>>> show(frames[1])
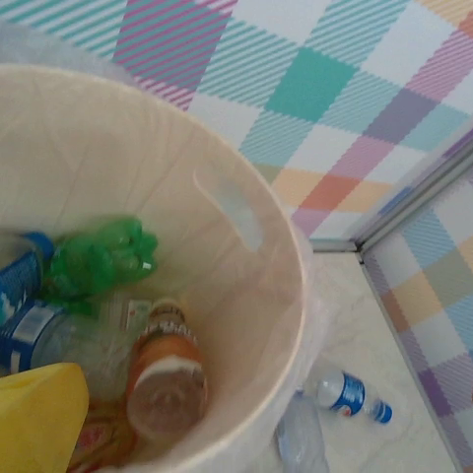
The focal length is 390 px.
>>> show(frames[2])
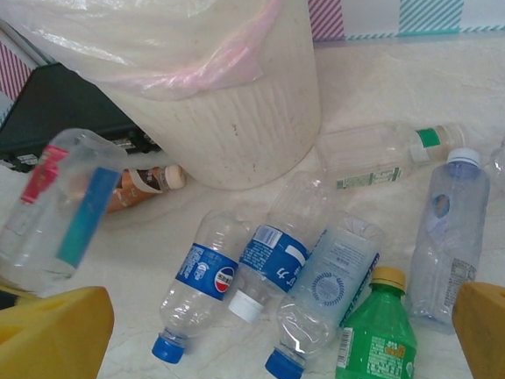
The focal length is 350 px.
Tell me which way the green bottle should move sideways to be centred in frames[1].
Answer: Right
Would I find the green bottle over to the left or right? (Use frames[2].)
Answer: Right
